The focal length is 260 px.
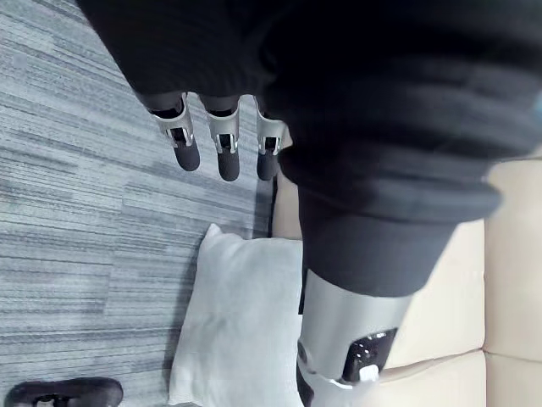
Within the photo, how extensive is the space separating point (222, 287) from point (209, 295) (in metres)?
0.043

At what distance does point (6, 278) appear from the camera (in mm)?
440

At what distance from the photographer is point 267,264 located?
1.667 feet

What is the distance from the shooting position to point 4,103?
1.478 ft

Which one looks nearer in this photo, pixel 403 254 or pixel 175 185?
pixel 403 254

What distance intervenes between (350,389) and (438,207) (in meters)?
0.061

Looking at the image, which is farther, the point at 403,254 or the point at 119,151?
the point at 119,151

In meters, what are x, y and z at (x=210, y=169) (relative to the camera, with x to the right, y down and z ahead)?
(-0.175, -0.108, 0.663)

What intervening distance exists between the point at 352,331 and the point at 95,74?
2.252 feet

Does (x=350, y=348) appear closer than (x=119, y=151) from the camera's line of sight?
Yes

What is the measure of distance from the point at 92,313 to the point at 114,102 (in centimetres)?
43.6

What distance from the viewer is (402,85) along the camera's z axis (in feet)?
0.160

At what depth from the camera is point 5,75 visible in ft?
1.483

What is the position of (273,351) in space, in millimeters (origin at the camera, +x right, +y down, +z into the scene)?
(-7, 250, 456)

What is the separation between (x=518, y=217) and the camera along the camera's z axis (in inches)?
32.05

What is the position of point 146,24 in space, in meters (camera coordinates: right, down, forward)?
(-0.031, -0.044, 0.060)

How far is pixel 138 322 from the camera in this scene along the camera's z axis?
21.50 inches

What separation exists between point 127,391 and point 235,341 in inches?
9.80

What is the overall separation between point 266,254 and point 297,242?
72mm

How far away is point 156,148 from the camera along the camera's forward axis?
1.940 ft

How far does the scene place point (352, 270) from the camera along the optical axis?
0.065 meters
